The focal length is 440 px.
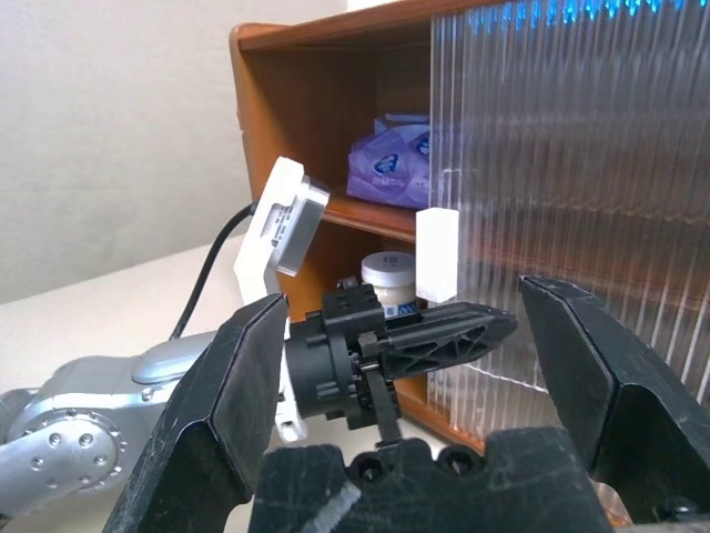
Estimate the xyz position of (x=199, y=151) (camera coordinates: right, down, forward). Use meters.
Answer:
(-0.271, -0.207, 0.783)

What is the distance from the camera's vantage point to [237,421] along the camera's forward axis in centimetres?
7.6

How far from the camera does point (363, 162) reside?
0.382m

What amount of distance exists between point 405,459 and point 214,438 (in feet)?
0.099

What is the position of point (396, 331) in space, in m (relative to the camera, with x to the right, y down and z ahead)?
(0.022, 0.031, 0.209)

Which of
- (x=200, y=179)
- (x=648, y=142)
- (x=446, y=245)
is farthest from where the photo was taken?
(x=200, y=179)

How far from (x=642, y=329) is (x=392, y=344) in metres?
0.124

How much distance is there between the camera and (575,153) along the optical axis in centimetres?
21.2

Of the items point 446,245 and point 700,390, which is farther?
point 446,245

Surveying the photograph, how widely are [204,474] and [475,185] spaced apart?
8.66 inches

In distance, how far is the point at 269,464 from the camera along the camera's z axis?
2.41 inches

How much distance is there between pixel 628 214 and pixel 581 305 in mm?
149

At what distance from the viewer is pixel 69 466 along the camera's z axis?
19.1 cm

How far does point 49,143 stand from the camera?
632 millimetres

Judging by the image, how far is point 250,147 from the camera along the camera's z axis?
1.327 ft

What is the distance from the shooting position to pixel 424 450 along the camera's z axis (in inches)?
2.51

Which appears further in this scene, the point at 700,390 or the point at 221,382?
the point at 700,390

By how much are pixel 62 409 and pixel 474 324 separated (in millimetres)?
192

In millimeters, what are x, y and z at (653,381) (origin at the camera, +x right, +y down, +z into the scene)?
(46, 18, 66)

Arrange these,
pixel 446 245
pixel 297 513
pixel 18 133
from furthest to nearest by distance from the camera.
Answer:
pixel 18 133 → pixel 446 245 → pixel 297 513

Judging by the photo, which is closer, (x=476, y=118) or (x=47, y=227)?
(x=476, y=118)

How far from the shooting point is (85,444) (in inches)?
7.52

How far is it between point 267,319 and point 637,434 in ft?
0.237
